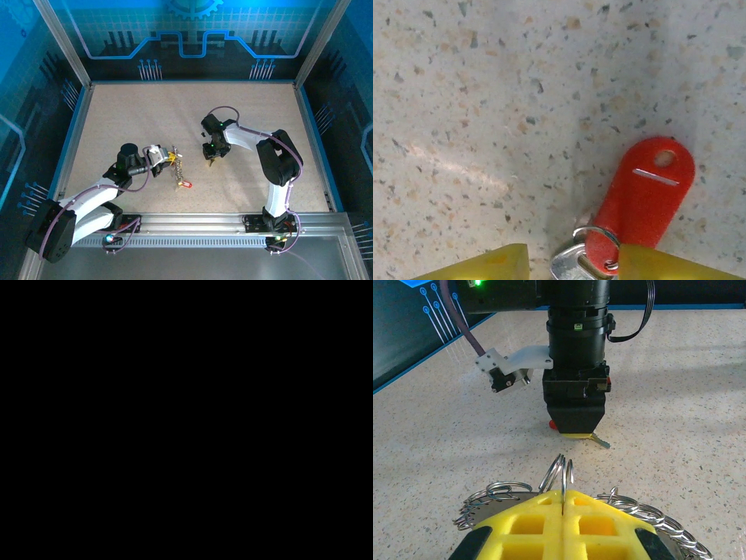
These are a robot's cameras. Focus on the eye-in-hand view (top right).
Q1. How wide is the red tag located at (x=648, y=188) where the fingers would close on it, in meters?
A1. It's about 0.021 m across.

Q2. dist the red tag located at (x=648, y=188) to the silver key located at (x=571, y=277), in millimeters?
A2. approx 44 mm

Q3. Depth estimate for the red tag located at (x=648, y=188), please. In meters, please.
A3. Depth: 0.088 m.

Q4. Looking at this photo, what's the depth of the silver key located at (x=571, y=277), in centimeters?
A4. Maybe 10.6 cm.

